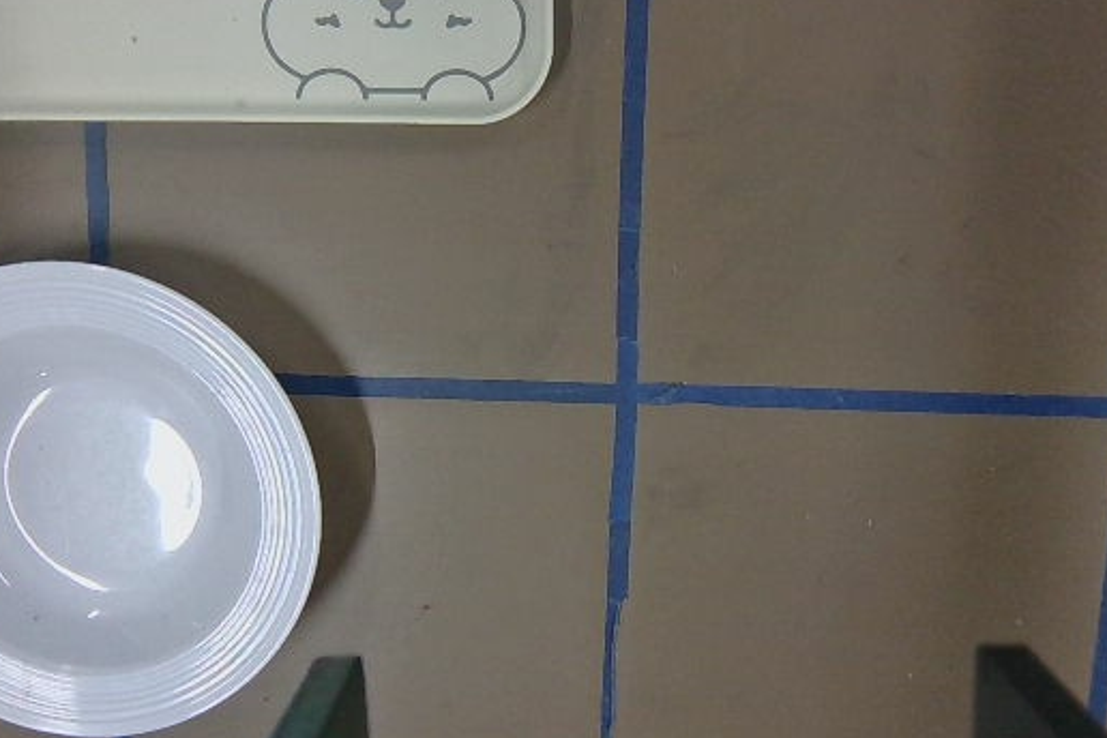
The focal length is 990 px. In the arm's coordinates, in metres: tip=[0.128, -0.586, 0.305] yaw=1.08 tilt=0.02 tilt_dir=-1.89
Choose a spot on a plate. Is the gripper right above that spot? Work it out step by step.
Plate: at (110, 483)
Going straight down, the gripper lands at: (634, 373)
Error right in the image: about -0.251 m
Error up in the image: about -0.049 m
Image right, in the arm's axes = (cos(yaw), sin(yaw)) = (cos(1.08), sin(1.08)) = (0.471, 0.882)
Image up, in the arm's axes = (-sin(yaw), cos(yaw)) = (-0.882, 0.471)
Move = error right * image right + error up * image up = -0.251 * (0.471, 0.882) + (-0.049) * (-0.882, 0.471) = (-0.075, -0.244) m
New position = tip + move = (0.128, -0.586) + (-0.075, -0.244) = (0.053, -0.830) m
Length of the move = sqrt((-0.075)^2 + (-0.244)^2) = 0.255 m
Lined up (within 0.02 m)? 0.255 >= 0.02, so no
